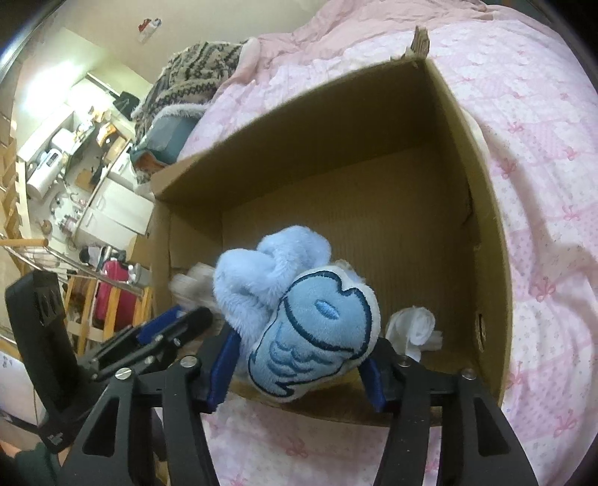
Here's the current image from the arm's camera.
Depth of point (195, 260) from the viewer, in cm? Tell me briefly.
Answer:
26.1 centimetres.
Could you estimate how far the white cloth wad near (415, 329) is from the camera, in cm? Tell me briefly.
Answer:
12.0 centimetres.
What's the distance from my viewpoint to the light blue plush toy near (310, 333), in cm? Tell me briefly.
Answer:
Depth: 8.0 centimetres.
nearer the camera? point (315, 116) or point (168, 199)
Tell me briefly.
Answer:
Looks like point (315, 116).
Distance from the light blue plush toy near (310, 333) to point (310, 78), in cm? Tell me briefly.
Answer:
About 68.6 centimetres, straight-line.
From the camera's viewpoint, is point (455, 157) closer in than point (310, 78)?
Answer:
Yes
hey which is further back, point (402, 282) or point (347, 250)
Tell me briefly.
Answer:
Probably point (347, 250).
